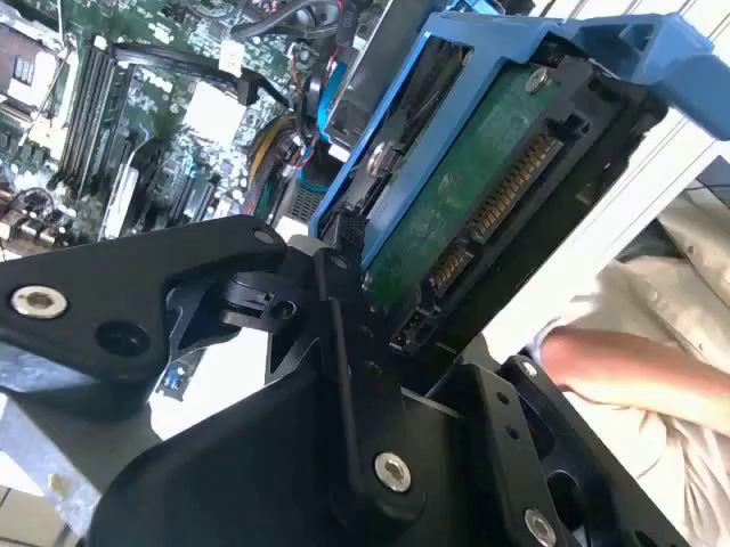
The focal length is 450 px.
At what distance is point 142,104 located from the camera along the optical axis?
15.80 inches

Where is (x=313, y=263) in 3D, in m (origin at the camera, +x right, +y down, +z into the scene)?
(-0.013, -0.002, 0.115)

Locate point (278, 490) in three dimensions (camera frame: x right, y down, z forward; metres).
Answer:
(-0.011, 0.029, 0.060)

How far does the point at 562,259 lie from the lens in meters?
0.519

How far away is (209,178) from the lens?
1.438 ft

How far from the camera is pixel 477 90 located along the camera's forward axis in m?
0.118

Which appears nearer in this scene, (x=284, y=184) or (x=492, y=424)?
(x=492, y=424)

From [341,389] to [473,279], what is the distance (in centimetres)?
4.5

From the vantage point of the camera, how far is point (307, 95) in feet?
1.049

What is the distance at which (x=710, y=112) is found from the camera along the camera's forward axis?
7.8cm

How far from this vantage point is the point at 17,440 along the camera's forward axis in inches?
2.40

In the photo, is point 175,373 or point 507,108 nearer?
point 507,108

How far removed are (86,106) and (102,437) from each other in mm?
432

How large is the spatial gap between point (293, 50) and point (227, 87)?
0.534 ft

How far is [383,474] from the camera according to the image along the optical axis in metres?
0.063

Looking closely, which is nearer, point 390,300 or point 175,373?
point 390,300

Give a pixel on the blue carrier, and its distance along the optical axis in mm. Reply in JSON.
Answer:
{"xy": [645, 50], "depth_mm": 81}

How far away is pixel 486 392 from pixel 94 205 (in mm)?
464
